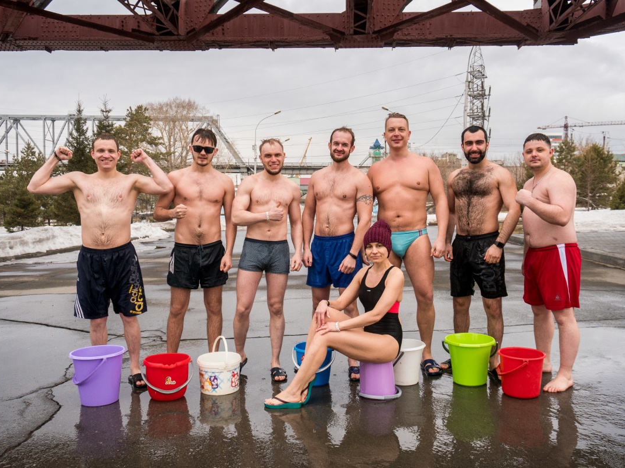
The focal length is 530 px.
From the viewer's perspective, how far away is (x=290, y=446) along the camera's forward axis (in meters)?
3.44

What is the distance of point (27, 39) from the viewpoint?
751 cm

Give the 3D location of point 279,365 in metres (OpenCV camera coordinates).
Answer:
(-0.31, 1.22, 4.92)

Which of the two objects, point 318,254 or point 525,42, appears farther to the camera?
point 525,42

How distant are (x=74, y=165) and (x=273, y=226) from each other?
2630 centimetres

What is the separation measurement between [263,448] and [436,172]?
9.76ft

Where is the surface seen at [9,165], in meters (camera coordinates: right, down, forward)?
(-28.93, -6.51, 50.71)

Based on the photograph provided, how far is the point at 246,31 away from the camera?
24.6 ft

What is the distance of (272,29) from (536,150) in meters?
4.38

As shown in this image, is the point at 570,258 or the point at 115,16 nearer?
the point at 570,258

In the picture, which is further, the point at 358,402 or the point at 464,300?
the point at 464,300

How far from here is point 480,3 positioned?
19.4 feet

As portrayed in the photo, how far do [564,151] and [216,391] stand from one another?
46.4 m

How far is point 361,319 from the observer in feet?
13.6

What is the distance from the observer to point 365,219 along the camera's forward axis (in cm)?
493

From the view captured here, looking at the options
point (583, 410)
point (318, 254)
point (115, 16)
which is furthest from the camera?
point (115, 16)

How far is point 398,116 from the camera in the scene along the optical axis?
510cm

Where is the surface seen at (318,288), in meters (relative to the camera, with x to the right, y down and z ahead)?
(0.06, 0.53, 5.07)

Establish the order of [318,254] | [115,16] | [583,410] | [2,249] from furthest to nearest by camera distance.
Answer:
[2,249] > [115,16] > [318,254] > [583,410]

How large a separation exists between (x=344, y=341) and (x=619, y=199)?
33140 mm

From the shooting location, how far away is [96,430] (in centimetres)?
375

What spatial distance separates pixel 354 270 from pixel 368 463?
201cm

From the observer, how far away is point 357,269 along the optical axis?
4.97 m
